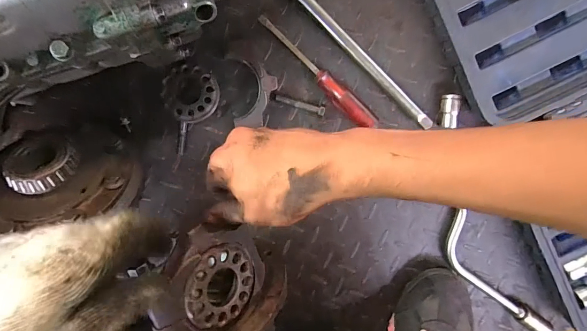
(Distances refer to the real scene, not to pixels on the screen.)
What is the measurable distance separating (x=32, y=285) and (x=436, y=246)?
41.8 centimetres

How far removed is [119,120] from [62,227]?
0.718ft

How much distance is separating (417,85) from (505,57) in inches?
3.84

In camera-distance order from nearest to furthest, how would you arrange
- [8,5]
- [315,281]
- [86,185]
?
[8,5] < [86,185] < [315,281]

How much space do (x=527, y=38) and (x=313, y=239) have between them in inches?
13.37

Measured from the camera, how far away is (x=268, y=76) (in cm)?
38.4

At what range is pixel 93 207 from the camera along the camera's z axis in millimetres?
315

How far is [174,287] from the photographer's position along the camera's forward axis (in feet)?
0.814

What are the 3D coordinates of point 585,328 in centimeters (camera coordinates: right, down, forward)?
(35.2, 19.7, 41.7)

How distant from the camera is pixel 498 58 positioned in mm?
390

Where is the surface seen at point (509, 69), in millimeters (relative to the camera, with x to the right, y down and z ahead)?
(244, -108, 391)

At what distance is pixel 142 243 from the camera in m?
0.236

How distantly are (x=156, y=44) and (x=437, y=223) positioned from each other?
0.376 m

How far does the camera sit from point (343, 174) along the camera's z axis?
19.5 cm

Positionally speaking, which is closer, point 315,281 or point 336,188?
point 336,188

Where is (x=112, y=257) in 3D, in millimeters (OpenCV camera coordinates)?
(-113, 58, 211)

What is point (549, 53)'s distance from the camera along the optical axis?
39.2 centimetres

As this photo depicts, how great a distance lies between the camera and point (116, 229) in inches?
8.58

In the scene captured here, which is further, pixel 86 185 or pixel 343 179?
pixel 86 185

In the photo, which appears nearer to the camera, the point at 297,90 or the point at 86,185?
the point at 86,185

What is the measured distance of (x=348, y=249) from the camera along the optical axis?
443 millimetres

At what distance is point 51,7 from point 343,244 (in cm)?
38.0

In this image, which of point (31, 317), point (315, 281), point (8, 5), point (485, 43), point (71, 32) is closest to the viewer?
point (31, 317)
